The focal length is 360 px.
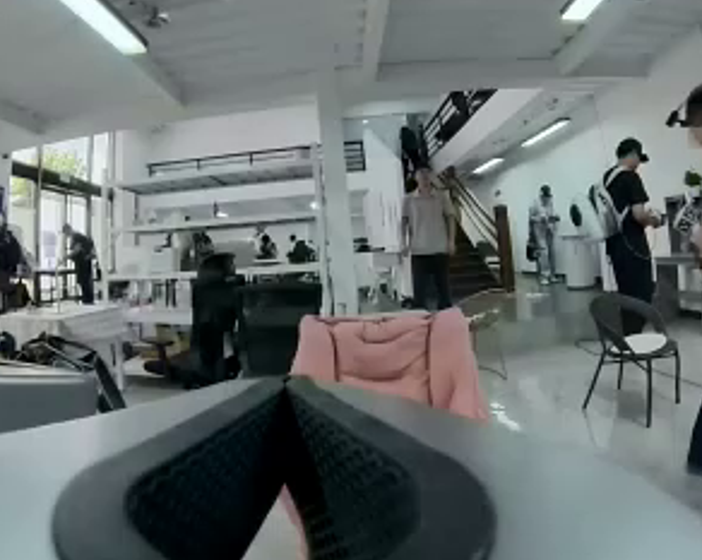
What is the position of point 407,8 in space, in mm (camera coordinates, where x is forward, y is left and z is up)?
(2260, -495, 1973)

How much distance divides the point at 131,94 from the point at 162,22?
186.0 centimetres

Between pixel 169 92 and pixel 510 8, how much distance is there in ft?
9.904

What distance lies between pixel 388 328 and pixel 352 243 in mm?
1867

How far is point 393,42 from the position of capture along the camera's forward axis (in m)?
2.728

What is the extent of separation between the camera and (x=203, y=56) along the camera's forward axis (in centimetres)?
254.4

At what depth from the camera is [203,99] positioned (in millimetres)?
3081

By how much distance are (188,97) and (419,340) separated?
3.189m

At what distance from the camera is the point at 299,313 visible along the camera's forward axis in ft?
6.550

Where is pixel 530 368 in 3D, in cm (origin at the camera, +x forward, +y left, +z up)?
(308.8, -152.1, -78.2)

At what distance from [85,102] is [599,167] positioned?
630.7 cm

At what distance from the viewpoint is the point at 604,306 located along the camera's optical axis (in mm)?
2159

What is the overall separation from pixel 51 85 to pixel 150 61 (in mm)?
1165

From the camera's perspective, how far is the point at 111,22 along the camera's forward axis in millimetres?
1414

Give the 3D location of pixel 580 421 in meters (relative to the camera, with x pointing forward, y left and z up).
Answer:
(2.083, -1.379, -0.882)

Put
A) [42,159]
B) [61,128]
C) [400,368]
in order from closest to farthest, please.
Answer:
[400,368], [61,128], [42,159]

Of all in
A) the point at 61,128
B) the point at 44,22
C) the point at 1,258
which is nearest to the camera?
the point at 44,22

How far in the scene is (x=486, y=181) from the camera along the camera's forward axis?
5679mm

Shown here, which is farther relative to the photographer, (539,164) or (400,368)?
(539,164)

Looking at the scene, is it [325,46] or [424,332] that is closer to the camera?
[424,332]

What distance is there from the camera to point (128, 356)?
126.88 inches

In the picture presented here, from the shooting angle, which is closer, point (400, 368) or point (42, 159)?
point (400, 368)

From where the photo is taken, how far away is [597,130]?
430.5 centimetres
